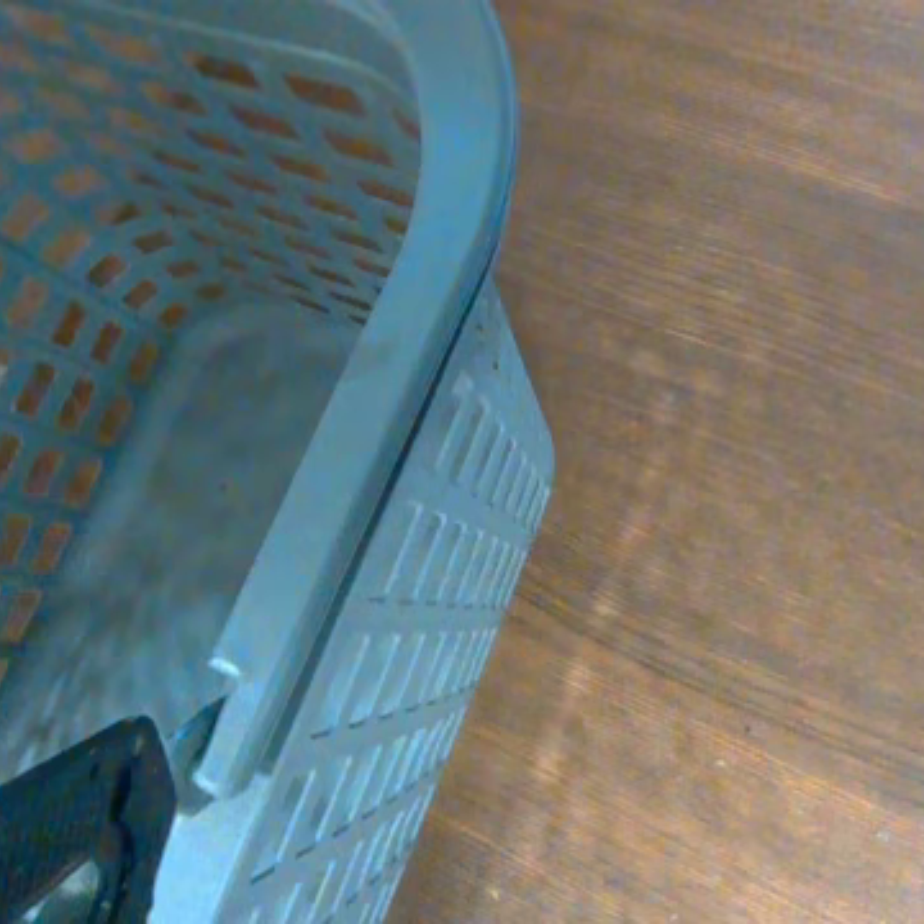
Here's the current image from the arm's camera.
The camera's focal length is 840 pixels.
[request] Where is the basket at (157, 450) left-right relative to the gripper fingers, and how far? Roughly is fine.
[reply] To be in line with the basket at (157, 450), the fingertips should slide 227 millimeters to the left.
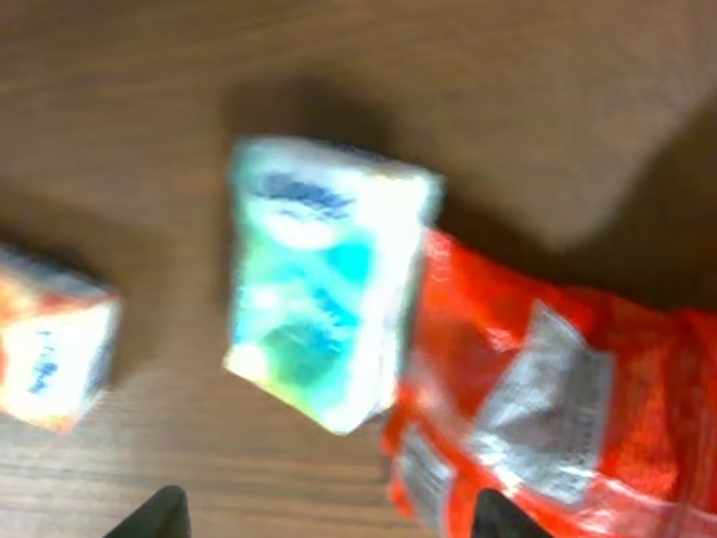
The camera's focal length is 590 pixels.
[request] Where is the orange box at (4, 322) left-right relative to the gripper fingers, and how far? Roughly is fine.
[reply] To be in line with the orange box at (4, 322), the fingertips should slide 114 millimeters to the left.
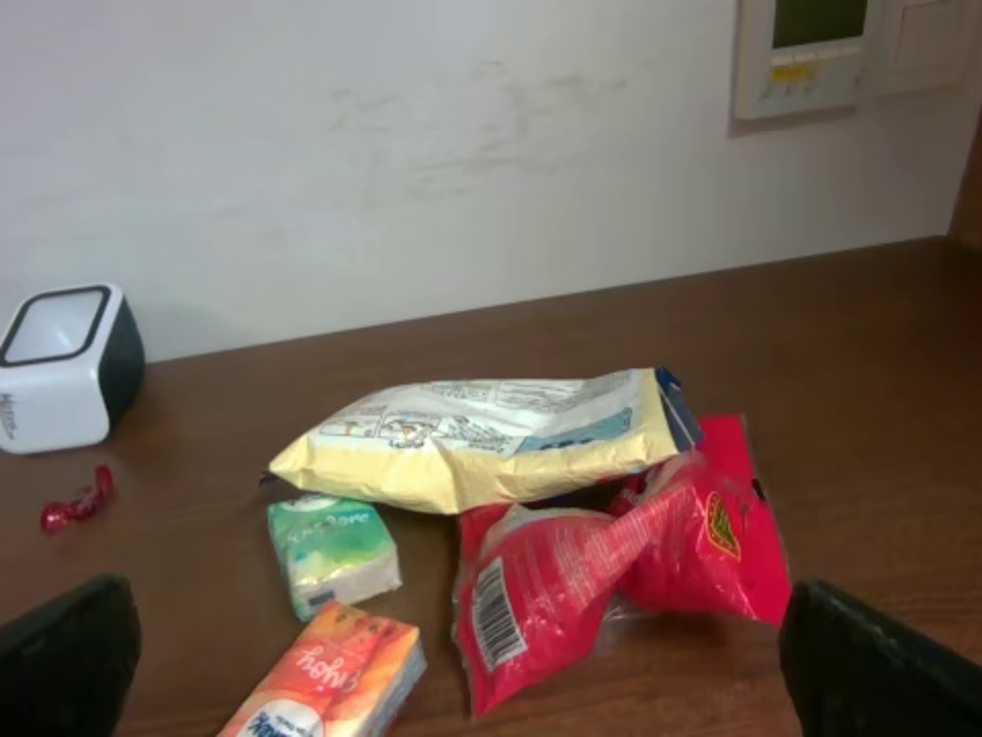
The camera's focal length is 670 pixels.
[request] Where is the red bag at (710, 570) left-right relative to the gripper fingers, and how far? Roughly is fine.
[reply] To be in line with the red bag at (710, 570), the fingertips should slide 96 millimeters to the right.
